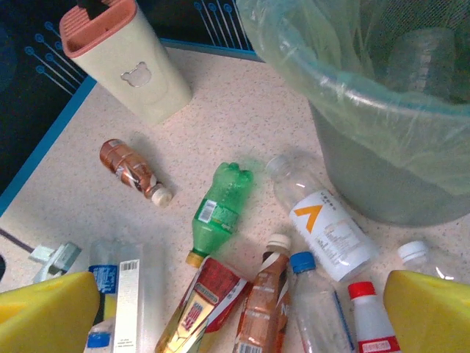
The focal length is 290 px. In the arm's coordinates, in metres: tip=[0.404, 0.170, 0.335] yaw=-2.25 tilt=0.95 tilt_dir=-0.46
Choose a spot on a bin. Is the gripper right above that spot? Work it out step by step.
Bin: pixel (382, 184)
Where the gripper would land: (311, 311)
Gap right in the picture ~ 0.084 m
Gap up in the picture ~ 0.104 m
Picture right, in the arm's axes = (cos(yaw), sin(yaw)) = (cos(-2.25), sin(-2.25)) = (-0.628, -0.778)
Picture up, in the arm's axes = (-sin(yaw), cos(yaw)) = (0.778, -0.628)
Move = gap right * picture right + gap up * picture up = 0.084 * (-0.628, -0.778) + 0.104 * (0.778, -0.628) = (0.028, -0.131) m
Goal = tip + move = (0.404, 0.170) + (0.028, -0.131) = (0.432, 0.039) m
Distance to move = sqrt(0.028**2 + (-0.131)**2) = 0.134 m
Lined up (within 0.02 m)? 0.134 >= 0.02, so no
